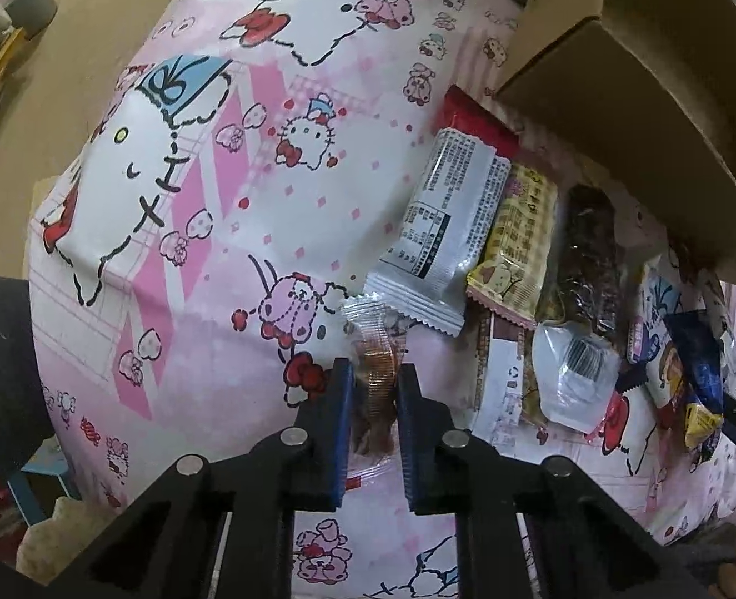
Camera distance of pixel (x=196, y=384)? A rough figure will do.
12 cm
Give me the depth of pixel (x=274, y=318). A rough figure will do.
13 cm
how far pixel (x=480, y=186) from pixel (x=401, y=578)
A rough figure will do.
20 cm
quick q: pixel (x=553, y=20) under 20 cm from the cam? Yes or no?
yes
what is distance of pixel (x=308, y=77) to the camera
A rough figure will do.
14 cm
